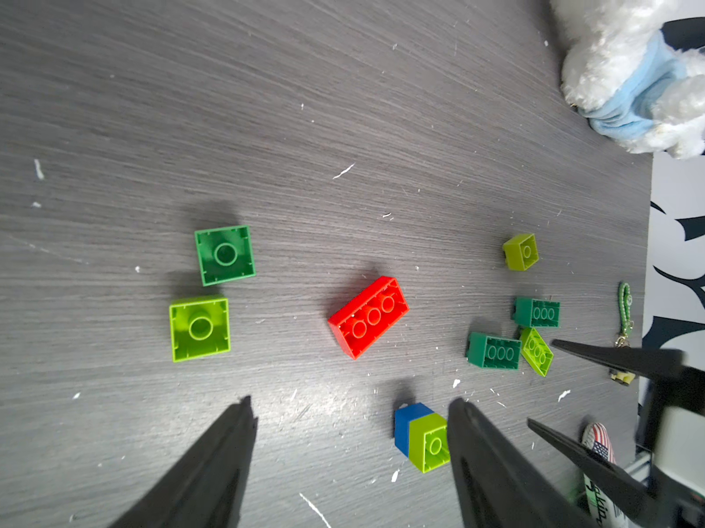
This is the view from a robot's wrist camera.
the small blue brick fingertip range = 20.4 centimeters
